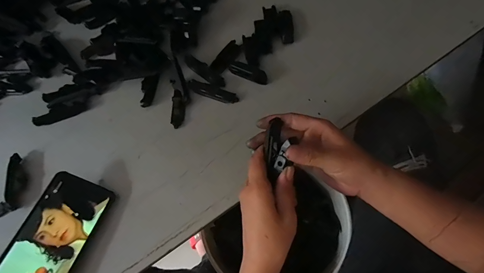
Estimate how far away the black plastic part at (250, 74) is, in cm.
43.8
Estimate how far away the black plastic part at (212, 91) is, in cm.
43.8
